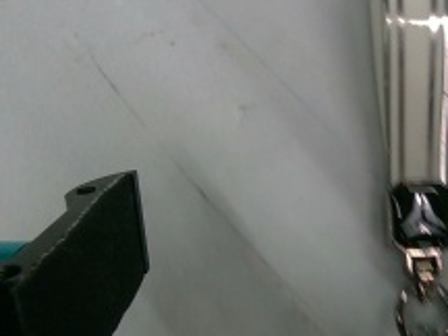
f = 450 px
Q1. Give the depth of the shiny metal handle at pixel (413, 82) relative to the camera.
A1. 10.2 cm

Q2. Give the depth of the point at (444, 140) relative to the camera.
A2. 10.2 cm

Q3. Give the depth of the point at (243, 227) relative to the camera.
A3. 11.4 cm

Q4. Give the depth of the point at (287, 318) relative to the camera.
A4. 10.7 cm

